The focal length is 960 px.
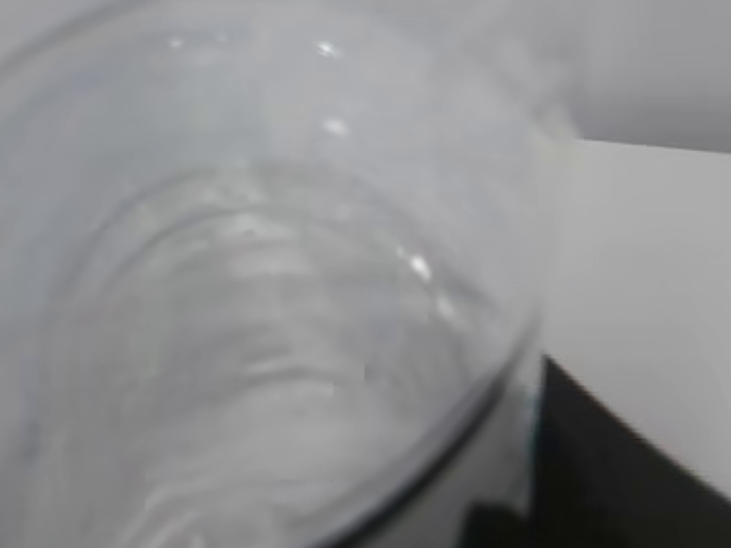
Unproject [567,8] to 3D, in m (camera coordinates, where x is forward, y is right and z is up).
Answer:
(0.336, 0.070, 0.093)

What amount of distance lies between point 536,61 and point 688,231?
8.1 cm

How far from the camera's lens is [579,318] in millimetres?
300

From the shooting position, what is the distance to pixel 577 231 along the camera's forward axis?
0.33 m

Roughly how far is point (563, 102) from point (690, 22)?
0.177 feet

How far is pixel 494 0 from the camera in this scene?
0.34 meters

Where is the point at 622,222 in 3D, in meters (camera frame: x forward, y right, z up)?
(0.328, 0.084, 0.018)

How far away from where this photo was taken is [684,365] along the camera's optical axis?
0.28 metres

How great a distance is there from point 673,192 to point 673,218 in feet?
0.04

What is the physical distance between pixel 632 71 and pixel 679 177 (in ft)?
0.13

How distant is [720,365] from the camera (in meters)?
0.28

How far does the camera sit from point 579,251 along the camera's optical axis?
32.1 centimetres

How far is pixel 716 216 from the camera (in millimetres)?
325

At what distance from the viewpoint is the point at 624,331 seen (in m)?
0.29

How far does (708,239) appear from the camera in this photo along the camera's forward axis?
318 millimetres

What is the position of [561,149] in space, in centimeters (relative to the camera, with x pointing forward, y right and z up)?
(36.0, 7.2, 4.6)
